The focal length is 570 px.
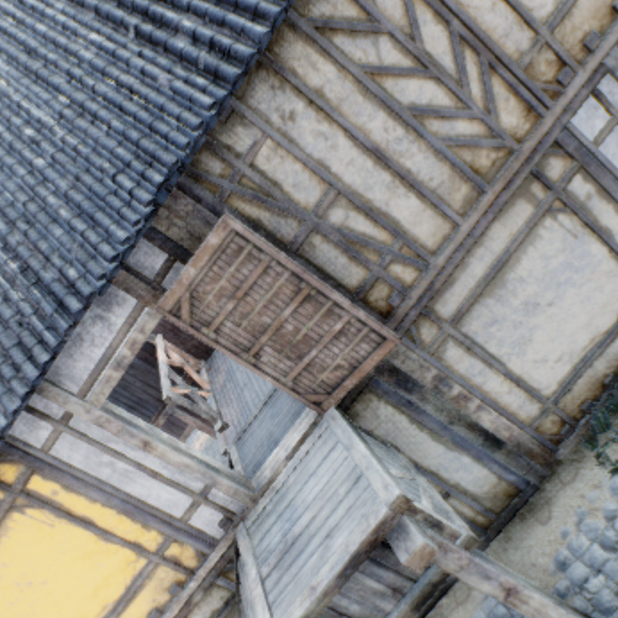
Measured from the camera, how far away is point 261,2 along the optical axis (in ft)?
15.7

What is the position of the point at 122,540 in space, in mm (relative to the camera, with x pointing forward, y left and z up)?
(6095, 2131, -2643)

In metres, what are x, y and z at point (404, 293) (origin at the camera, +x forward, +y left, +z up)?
(6.29, -0.98, 0.13)

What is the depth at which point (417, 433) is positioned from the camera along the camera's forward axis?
22.3 feet

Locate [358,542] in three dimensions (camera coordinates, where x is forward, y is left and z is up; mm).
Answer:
(4696, -391, -1953)

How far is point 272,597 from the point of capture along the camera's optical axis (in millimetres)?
5165

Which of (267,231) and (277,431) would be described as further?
(277,431)

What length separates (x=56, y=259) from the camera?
5.04 m

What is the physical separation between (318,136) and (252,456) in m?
4.08

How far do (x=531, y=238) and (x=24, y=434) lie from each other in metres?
5.78

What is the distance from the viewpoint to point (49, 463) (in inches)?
223

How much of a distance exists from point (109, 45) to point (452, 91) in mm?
3300

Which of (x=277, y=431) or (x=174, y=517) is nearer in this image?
(x=174, y=517)

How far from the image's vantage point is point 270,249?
5.36m

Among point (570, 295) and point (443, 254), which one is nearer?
point (443, 254)

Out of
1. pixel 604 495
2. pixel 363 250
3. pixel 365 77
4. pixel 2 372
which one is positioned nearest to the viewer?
pixel 2 372

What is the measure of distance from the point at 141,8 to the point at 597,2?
4.33m

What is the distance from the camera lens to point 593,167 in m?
6.53

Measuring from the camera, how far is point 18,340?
5073mm

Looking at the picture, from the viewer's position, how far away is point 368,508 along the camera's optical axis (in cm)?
487

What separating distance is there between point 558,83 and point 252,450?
211 inches

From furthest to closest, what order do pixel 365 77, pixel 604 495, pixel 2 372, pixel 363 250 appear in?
1. pixel 604 495
2. pixel 363 250
3. pixel 365 77
4. pixel 2 372

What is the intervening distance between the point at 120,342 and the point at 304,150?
260 centimetres
